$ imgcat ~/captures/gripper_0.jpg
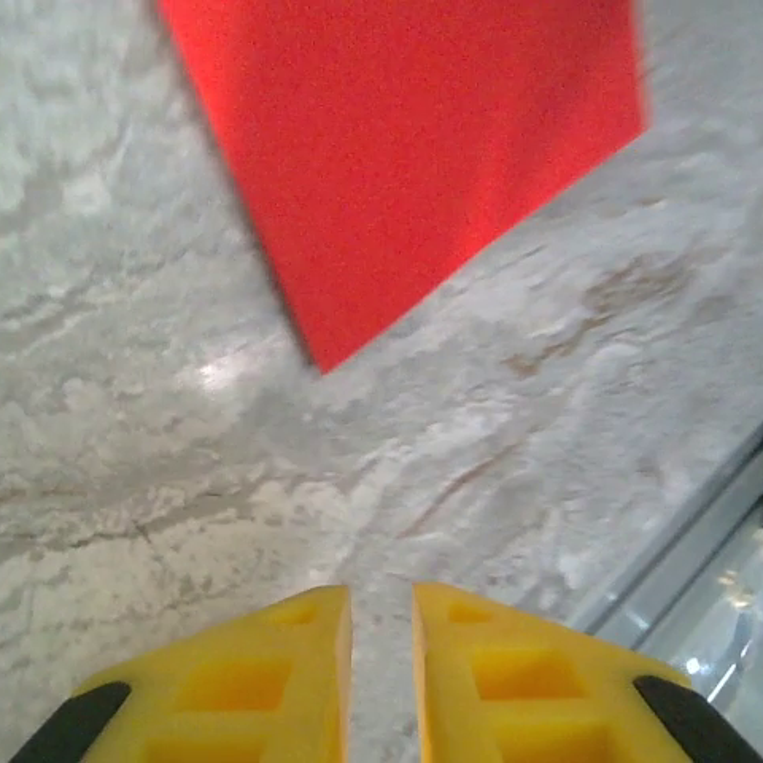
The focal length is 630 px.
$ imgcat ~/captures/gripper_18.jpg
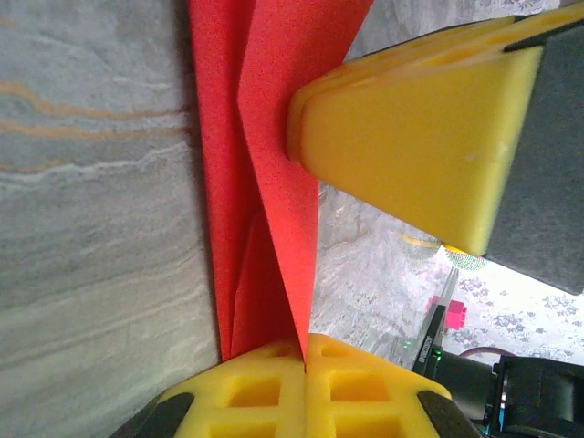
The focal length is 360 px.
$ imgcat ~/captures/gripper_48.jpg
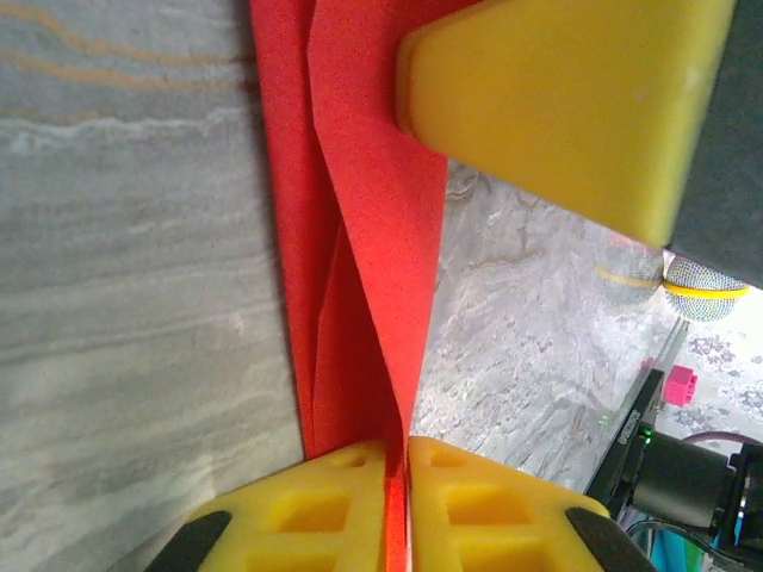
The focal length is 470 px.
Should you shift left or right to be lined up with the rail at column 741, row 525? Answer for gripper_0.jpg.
Right.
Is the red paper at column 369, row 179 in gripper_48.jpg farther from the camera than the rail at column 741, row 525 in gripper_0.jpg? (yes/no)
No.
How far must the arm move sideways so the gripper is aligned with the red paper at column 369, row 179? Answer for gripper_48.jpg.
0.004 meters to the left.
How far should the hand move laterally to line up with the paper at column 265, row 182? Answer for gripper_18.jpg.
0.007 meters to the left.
